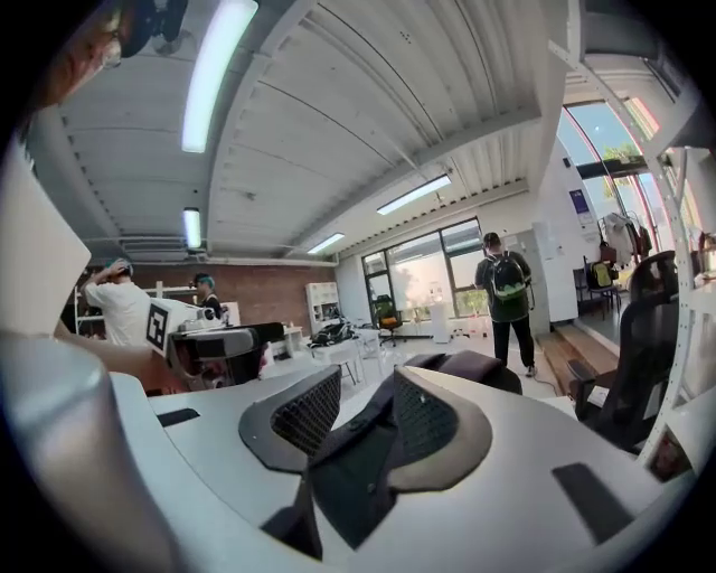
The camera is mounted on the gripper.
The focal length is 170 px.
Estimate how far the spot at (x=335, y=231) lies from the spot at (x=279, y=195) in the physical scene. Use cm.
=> 183
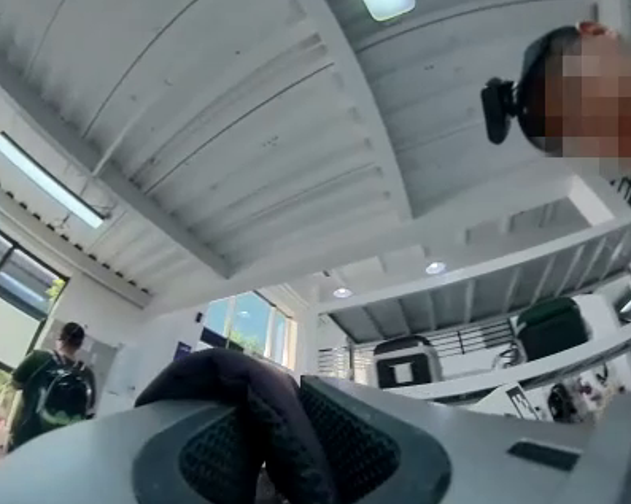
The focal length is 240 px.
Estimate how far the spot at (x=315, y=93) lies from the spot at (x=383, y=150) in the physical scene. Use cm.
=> 55
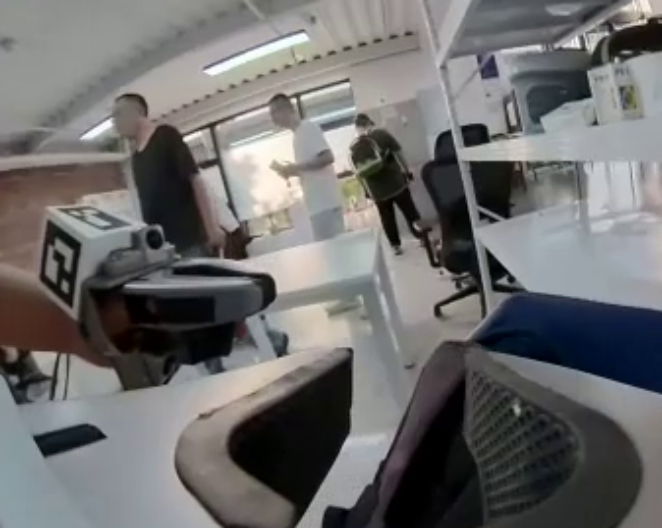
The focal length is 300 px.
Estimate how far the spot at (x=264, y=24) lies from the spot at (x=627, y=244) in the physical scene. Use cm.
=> 325
